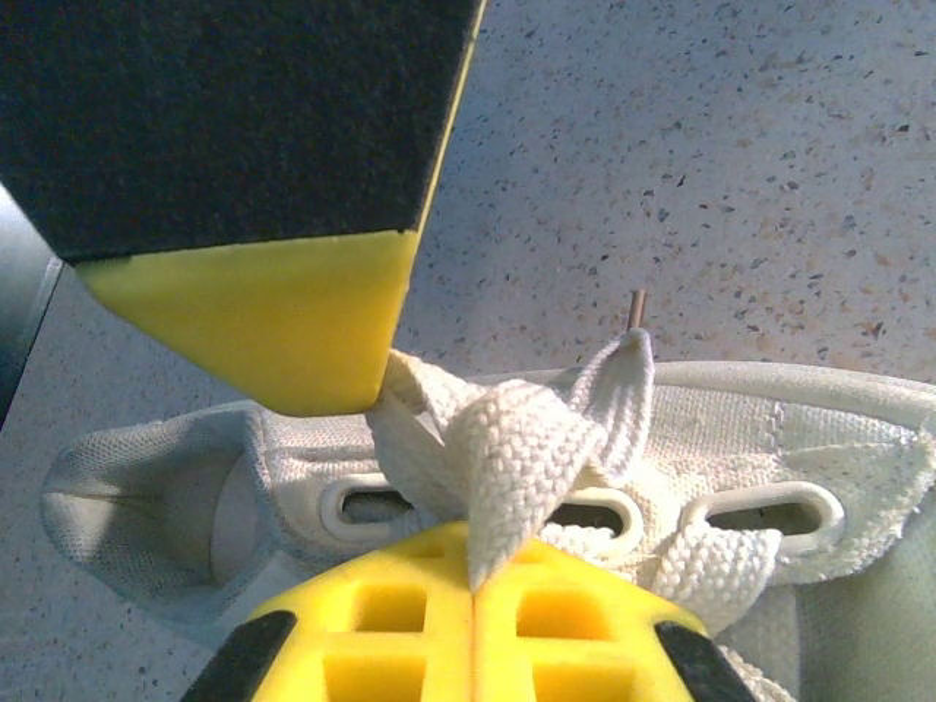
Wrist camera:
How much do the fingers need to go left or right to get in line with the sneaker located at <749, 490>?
Right: 4.5 centimeters
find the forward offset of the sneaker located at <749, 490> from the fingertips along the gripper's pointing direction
0.7 centimeters
